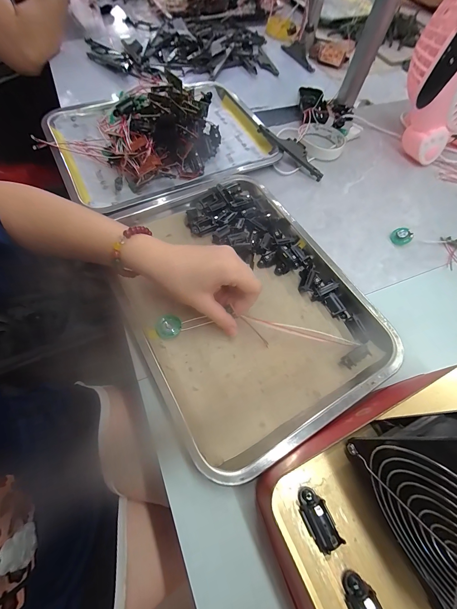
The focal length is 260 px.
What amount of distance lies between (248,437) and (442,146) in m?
0.58

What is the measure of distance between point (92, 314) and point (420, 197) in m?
0.74

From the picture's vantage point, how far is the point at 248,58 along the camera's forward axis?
24.12 inches

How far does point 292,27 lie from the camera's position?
0.66 metres

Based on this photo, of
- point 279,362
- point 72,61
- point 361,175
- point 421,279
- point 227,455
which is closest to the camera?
point 227,455

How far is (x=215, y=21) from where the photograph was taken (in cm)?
71.7

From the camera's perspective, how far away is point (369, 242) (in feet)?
1.30

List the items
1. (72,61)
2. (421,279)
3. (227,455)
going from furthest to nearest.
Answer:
(72,61)
(421,279)
(227,455)

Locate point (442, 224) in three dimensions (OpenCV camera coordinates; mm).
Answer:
(347, -129, 425)

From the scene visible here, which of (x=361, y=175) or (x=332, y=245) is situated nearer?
(x=332, y=245)

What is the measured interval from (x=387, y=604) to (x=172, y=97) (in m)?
0.56

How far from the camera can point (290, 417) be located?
27.1 centimetres

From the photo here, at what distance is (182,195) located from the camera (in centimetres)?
39.0

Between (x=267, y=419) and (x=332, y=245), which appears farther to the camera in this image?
(x=332, y=245)

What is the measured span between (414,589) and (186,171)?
518 millimetres

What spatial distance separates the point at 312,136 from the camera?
509mm

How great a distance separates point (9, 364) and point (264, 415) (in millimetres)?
526

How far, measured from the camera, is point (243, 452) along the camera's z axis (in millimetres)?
251

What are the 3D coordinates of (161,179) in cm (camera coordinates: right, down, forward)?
(-10.7, -20.1, 41.9)

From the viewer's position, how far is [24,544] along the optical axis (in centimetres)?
24.0

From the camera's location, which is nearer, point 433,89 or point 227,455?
point 227,455

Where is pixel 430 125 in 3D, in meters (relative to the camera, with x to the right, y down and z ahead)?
(0.339, -0.301, 0.440)

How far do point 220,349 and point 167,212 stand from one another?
21.6 cm
